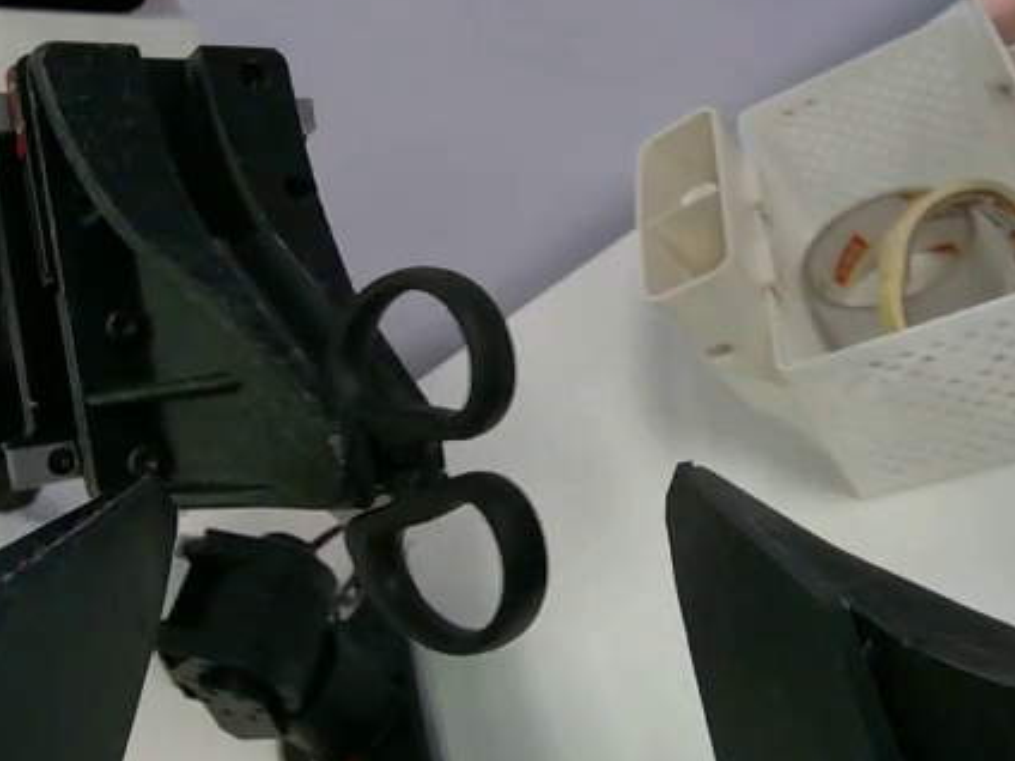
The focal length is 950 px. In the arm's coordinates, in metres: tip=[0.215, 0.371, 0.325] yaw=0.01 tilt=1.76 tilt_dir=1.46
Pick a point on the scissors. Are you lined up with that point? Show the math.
Scissors: pixel (377, 537)
Spot straight below the gripper: (420, 494)
Error right in the picture ≈ -0.012 m
Error up in the picture ≈ 0.000 m
Picture right, in the arm's axes = (cos(yaw), sin(yaw)) = (cos(0.01), sin(0.01)) = (1.000, 0.010)
Picture up, in the arm's axes = (-sin(yaw), cos(yaw)) = (-0.010, 1.000)
Move = error right * picture right + error up * picture up = -0.012 * (1.000, 0.010) + 0.000 * (-0.010, 1.000) = (-0.012, 0.000) m
New position = tip + move = (0.215, 0.371) + (-0.012, 0.000) = (0.203, 0.371) m
Distance to move = sqrt((-0.012)^2 + 0.000^2) = 0.012 m
Lined up (within 0.02 m)? 0.012 < 0.02, so yes
